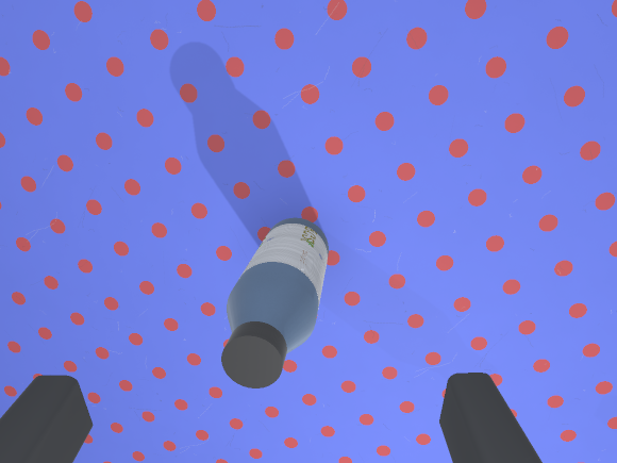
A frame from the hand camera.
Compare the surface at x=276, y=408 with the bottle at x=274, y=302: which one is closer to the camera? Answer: the bottle at x=274, y=302
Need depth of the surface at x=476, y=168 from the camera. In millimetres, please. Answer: 304 mm
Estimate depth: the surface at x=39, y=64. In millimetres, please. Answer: 317 mm
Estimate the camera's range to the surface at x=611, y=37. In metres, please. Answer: 0.268 m
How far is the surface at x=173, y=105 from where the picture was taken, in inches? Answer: 12.4 in
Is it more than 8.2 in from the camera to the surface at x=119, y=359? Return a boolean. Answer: true
